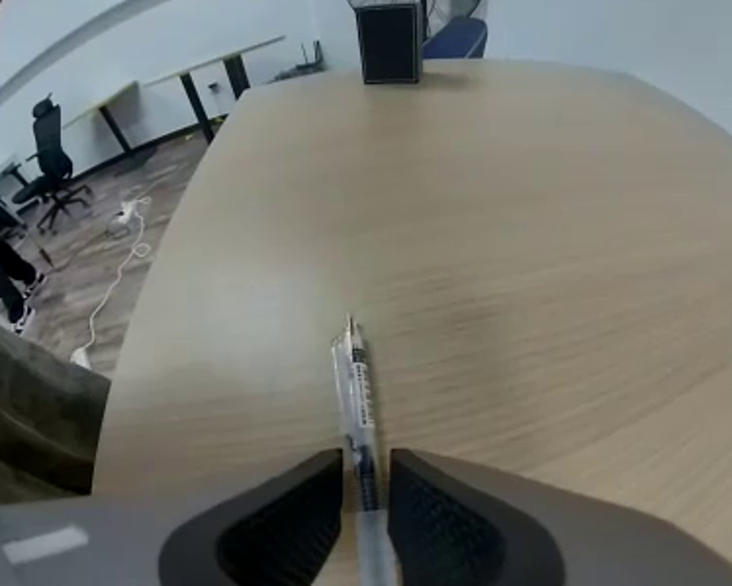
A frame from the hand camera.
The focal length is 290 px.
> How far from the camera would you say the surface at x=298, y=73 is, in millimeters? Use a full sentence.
The distance between the lens and the surface at x=298, y=73 is 2293 mm.
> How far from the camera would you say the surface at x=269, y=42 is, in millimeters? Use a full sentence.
The distance between the lens and the surface at x=269, y=42 is 1408 mm.
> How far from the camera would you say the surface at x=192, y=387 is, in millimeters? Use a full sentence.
The distance between the lens and the surface at x=192, y=387 is 152 mm.
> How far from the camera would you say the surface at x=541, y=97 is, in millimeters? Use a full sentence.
The distance between the lens and the surface at x=541, y=97 is 375 mm.
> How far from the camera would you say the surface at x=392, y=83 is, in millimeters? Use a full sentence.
The distance between the lens and the surface at x=392, y=83 is 421 mm.
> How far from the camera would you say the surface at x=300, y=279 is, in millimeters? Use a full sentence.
The distance between the lens and the surface at x=300, y=279 is 193 mm.
